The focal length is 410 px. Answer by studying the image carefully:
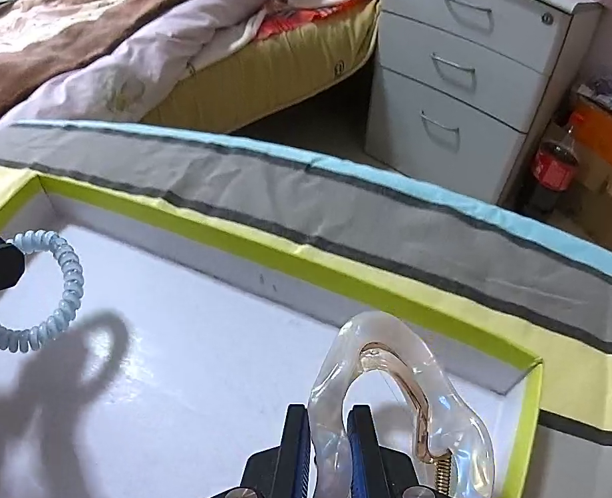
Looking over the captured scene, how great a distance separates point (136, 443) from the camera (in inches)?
5.50

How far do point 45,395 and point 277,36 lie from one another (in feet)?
2.473

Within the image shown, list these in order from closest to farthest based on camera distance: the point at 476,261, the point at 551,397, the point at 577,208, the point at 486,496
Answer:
the point at 486,496
the point at 551,397
the point at 476,261
the point at 577,208

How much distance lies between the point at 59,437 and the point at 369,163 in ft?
3.314

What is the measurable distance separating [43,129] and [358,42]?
717 mm

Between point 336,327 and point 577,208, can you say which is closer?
point 336,327

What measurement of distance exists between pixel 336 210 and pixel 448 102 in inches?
28.55

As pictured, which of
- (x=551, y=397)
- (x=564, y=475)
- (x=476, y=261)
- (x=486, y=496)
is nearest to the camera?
(x=486, y=496)

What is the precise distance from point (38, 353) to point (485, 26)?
0.826m

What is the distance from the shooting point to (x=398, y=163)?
1.023 meters

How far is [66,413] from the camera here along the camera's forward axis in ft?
0.477

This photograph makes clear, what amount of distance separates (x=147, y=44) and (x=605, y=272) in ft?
2.060

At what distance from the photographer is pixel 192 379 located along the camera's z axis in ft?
0.520

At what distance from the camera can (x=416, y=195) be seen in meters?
0.234

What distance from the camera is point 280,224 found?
0.218m

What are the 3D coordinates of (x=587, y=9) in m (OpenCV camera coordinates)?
(0.544, -0.517, 0.577)

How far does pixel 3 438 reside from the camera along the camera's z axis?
5.30 inches

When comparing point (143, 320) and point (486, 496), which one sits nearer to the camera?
point (486, 496)

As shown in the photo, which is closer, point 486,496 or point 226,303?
point 486,496

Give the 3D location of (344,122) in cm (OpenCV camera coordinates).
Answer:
(10.5, -36.3, 113.4)

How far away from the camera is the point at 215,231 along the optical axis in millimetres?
172

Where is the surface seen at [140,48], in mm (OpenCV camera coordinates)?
(-248, -310, 530)

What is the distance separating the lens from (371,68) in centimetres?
92.0
